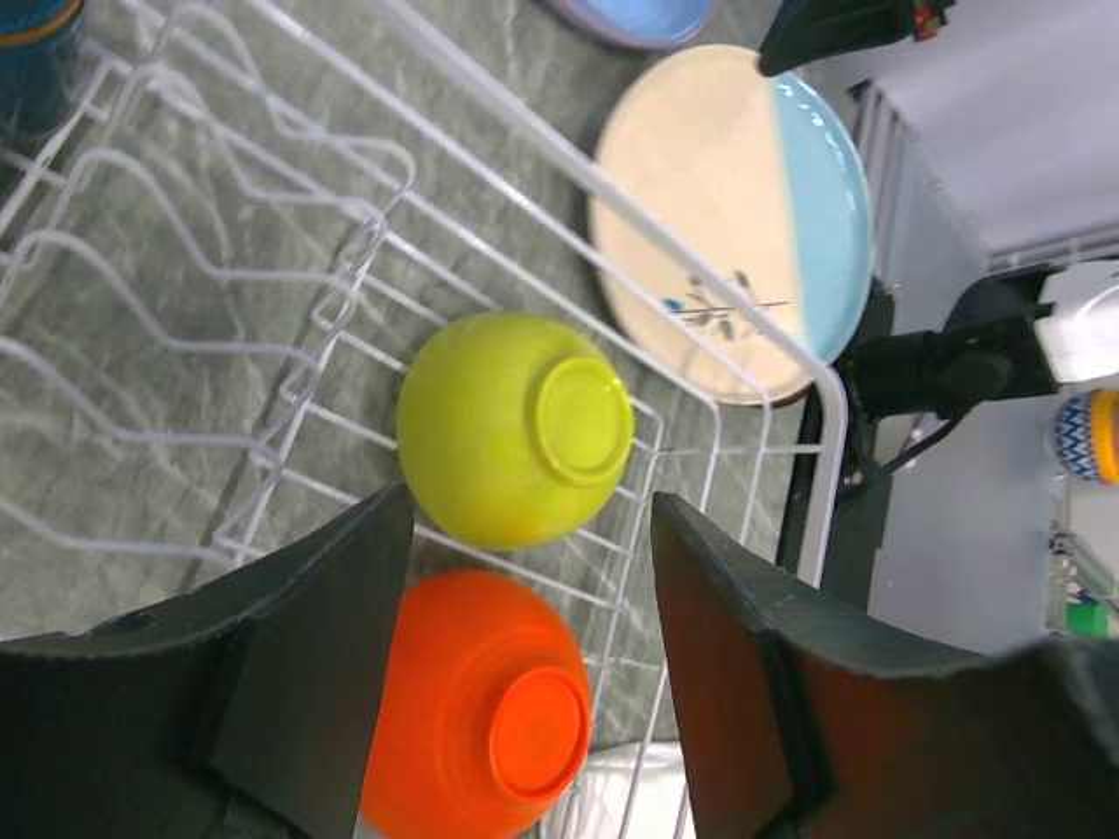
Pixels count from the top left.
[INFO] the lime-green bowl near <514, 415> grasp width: 99 millimeters.
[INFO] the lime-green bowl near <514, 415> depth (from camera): 265 millimeters.
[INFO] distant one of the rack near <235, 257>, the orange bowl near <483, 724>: The rack.
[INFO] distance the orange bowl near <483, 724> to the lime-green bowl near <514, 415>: 112 millimeters.
